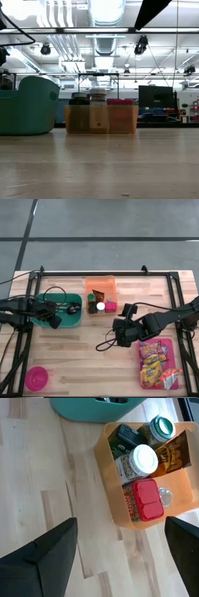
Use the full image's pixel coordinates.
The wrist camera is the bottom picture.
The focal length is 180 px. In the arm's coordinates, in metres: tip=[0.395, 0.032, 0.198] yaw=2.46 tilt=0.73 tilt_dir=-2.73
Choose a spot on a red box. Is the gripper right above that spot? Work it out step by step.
Red box: at (147, 500)
Spot straight below the gripper: (65, 539)
Gap right in the picture: about 0.107 m
Gap up in the picture: about 0.057 m
Picture right, in the arm's axes = (cos(yaw), sin(yaw)) = (cos(2.46), sin(2.46)) = (-0.777, 0.630)
Picture up, in the arm's axes = (-sin(yaw), cos(yaw)) = (-0.630, -0.777)
Move = gap right * picture right + gap up * picture up = 0.107 * (-0.777, 0.630) + 0.057 * (-0.630, -0.777) = (-0.119, 0.023) m
Target = tip + move = (0.395, 0.032) + (-0.119, 0.023) = (0.276, 0.055) m
Distance to move = sqrt((-0.119)^2 + 0.023^2) = 0.121 m
Lined up (within 0.02 m)? 0.121 >= 0.02, so no
